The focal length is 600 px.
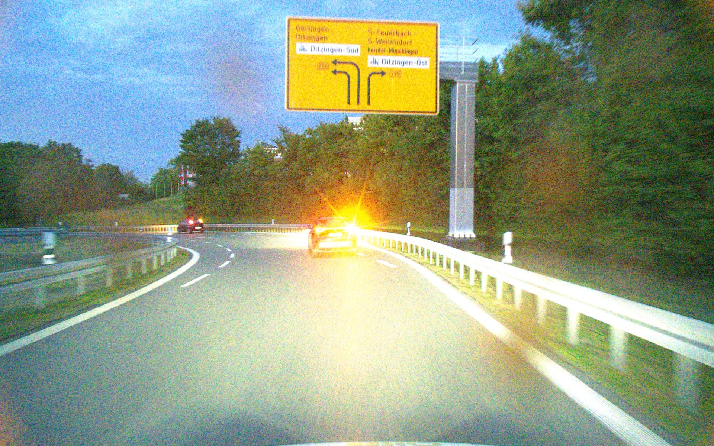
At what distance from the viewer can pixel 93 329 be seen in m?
8.73

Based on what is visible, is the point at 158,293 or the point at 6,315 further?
the point at 158,293

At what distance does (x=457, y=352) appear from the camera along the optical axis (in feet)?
22.9

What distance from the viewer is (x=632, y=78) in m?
14.2

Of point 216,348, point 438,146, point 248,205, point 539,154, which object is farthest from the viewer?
point 248,205

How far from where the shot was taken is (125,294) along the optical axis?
13.0m

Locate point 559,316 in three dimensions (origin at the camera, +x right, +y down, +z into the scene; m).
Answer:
(3.24, 1.52, 9.88)

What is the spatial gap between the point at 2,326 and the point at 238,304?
376 cm

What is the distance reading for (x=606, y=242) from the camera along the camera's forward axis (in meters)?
15.1

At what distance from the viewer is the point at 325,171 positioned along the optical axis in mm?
54771

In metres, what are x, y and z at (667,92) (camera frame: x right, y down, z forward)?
(6.43, -2.56, 12.65)

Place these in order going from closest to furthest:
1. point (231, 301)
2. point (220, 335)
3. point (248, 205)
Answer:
point (220, 335) → point (231, 301) → point (248, 205)

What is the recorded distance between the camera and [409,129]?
38457mm

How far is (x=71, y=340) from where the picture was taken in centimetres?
783

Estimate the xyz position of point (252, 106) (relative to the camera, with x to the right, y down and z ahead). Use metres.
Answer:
(-4.26, -4.17, 23.18)

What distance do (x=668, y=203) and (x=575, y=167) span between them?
5.39 meters

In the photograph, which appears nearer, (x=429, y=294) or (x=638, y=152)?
(x=429, y=294)

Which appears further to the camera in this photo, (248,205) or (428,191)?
(248,205)

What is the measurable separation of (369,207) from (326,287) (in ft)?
109

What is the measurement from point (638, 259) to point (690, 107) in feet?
12.7

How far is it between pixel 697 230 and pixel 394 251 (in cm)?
1526

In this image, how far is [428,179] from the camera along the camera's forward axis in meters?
35.3

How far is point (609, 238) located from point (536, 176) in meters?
7.42
